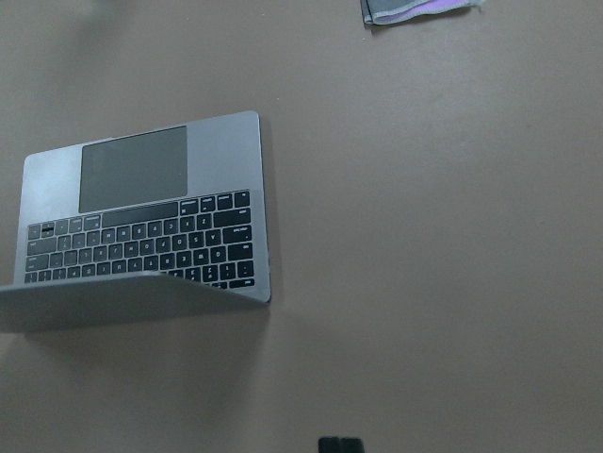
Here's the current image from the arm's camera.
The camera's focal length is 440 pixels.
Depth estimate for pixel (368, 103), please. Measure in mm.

About 460 millimetres.

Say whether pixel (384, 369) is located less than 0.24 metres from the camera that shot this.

No.

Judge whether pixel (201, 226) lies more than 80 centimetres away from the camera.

No.

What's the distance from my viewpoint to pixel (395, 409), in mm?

About 383 millimetres.

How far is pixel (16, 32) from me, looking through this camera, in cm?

About 60.9 centimetres.

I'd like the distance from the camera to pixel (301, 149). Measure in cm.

About 46.4 centimetres.

